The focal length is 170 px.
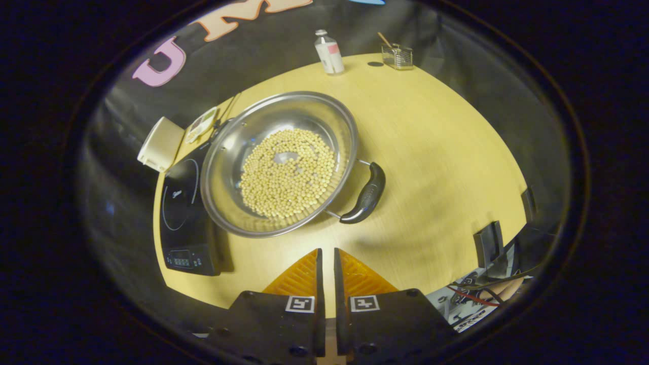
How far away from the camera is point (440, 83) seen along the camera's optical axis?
0.995 ft

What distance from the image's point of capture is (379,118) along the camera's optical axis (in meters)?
0.29

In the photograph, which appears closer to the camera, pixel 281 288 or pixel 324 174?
pixel 281 288

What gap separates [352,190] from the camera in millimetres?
250

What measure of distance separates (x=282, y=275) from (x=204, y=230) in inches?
9.06

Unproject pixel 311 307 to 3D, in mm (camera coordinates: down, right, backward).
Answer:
(67, -7, -58)

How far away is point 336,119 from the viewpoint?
0.24 metres

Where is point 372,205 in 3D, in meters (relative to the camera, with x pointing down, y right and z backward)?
(0.021, 0.046, -0.151)

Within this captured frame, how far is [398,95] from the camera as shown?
0.31 m

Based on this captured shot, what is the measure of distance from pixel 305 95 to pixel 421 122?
23.6cm

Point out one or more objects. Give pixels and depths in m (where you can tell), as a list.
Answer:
- cooktop [184,213]
- black pot handle [366,194]: 0.155 m

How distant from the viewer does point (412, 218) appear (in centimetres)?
21.1

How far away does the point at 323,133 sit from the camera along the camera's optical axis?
0.957 feet

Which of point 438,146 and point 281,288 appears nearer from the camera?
point 281,288

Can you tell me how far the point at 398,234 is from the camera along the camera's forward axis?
0.21m

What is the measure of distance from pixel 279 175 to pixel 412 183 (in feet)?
0.75

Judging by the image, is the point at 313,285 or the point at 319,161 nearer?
the point at 313,285

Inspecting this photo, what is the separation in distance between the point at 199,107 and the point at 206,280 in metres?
0.71
